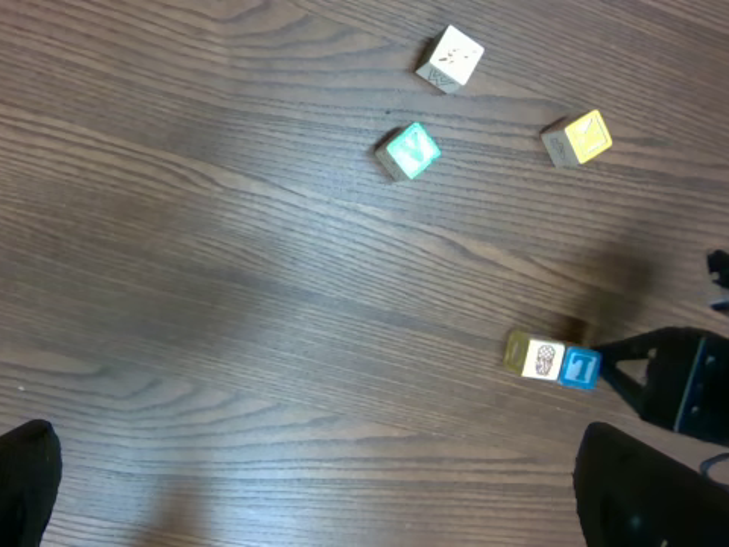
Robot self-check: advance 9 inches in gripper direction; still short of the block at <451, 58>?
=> Yes
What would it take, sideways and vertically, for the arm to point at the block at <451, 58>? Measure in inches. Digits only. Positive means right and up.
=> 3.8, 2.2
